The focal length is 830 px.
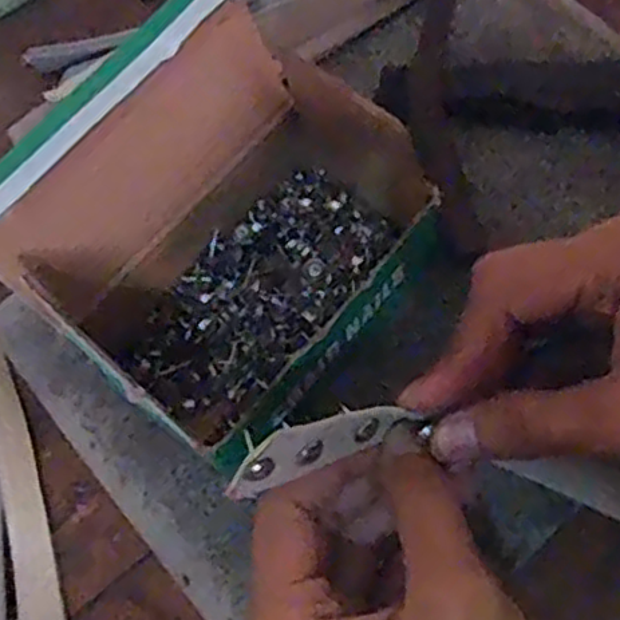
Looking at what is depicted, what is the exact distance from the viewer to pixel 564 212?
338 millimetres

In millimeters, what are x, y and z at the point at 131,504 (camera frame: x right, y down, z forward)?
(-64, 71, 316)

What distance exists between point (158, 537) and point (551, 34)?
0.275m

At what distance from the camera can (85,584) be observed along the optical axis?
322 millimetres

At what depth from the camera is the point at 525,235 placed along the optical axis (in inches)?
13.26

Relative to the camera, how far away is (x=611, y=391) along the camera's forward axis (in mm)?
222

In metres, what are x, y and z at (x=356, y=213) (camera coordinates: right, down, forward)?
(0.019, -0.039, 0.335)

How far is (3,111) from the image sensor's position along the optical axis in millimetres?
412

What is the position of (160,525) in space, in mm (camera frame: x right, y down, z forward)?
(-53, 78, 311)

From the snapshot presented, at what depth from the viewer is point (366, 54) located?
379mm

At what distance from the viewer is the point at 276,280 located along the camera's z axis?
0.327 metres

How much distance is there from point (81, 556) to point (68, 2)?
0.281m

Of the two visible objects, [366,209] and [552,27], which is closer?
[366,209]

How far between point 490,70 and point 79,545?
0.263 meters

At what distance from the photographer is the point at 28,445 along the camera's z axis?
341 millimetres

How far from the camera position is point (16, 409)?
0.344 m

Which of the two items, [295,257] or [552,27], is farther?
[552,27]

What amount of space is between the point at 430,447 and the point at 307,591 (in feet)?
0.185

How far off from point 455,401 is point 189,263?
0.433 feet

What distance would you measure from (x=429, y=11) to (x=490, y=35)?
0.032 metres
